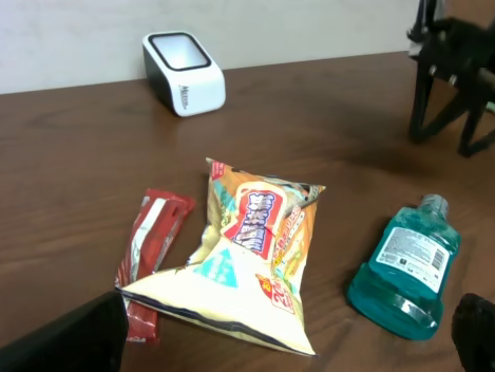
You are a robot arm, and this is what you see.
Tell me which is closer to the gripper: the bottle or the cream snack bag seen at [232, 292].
the cream snack bag
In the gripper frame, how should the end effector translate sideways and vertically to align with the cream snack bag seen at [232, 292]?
3.7 cm left; 9.6 cm down
